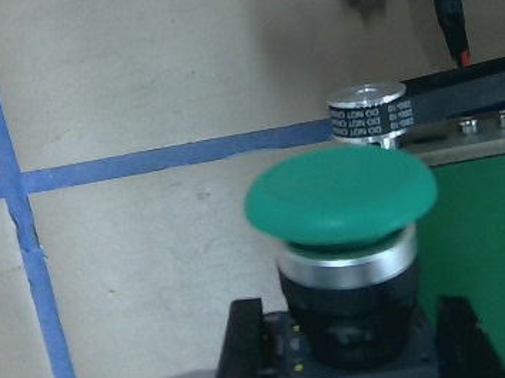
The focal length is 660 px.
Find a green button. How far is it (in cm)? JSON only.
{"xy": [338, 196], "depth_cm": 13.3}
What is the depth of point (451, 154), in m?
0.222
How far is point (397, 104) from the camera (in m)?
0.220
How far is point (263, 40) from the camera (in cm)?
28.4
